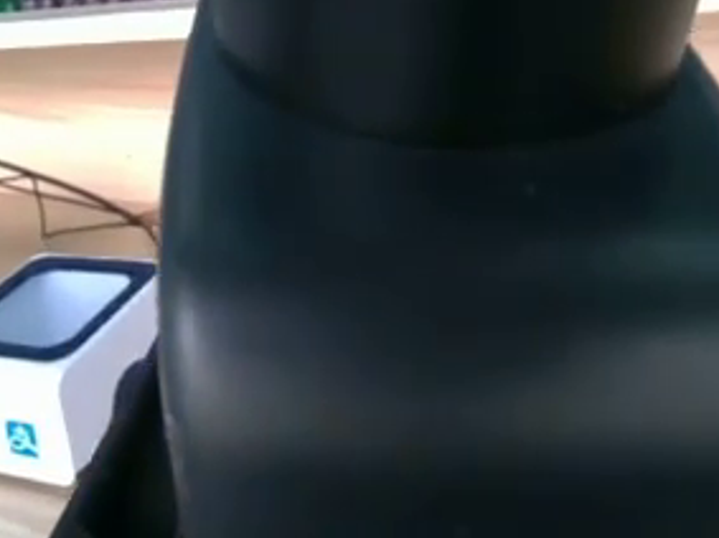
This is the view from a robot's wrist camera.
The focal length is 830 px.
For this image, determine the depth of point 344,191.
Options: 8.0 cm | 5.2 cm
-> 5.2 cm
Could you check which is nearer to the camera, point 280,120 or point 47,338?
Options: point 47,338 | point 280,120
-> point 280,120
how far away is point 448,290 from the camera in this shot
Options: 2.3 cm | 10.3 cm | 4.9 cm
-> 4.9 cm
